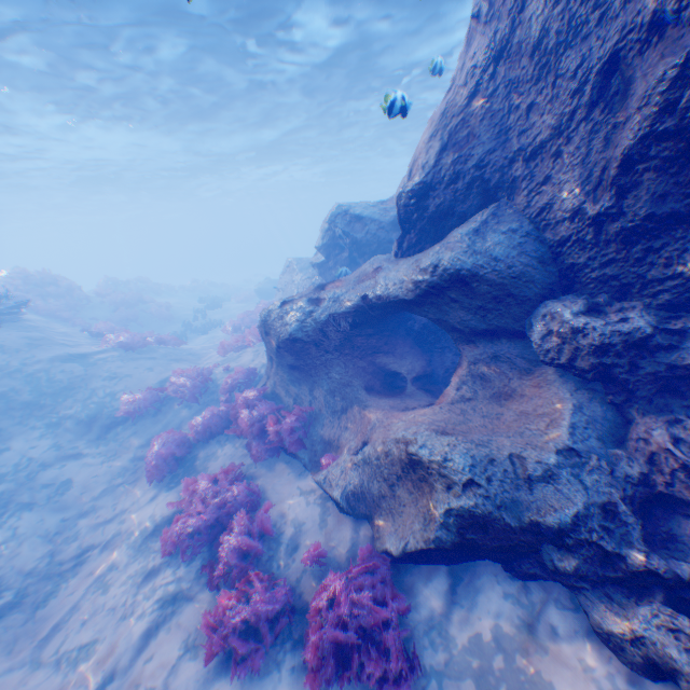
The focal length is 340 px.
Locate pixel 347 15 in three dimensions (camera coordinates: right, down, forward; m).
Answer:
(0.11, -13.45, 14.09)

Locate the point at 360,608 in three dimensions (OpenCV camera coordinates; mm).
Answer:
(220, 3704, 4848)

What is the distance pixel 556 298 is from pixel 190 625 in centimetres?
786

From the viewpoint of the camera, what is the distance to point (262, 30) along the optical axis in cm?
1441

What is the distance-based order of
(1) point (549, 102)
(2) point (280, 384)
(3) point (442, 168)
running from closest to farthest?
1. (1) point (549, 102)
2. (3) point (442, 168)
3. (2) point (280, 384)

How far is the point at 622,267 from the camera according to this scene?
457 centimetres

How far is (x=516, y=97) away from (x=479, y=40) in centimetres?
131

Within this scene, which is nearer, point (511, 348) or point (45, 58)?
point (511, 348)

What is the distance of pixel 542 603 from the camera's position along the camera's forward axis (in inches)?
174

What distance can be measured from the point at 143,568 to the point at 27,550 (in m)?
2.87

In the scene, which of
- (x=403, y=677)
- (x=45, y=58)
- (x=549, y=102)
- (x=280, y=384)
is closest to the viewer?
(x=403, y=677)

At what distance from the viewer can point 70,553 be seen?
7312 millimetres

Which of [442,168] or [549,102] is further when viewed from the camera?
[442,168]

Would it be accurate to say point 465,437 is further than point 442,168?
No

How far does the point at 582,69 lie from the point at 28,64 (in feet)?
70.0

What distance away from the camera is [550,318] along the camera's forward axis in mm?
5086

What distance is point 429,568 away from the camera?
5.31 m

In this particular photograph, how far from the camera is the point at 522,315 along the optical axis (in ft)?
18.6

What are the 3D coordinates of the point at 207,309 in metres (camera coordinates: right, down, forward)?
(-11.10, -2.83, 27.86)

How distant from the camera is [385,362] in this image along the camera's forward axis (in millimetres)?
8484

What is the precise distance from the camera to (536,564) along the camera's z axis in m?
4.55

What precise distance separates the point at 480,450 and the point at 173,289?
3514 cm

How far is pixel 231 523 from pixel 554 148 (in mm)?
8412
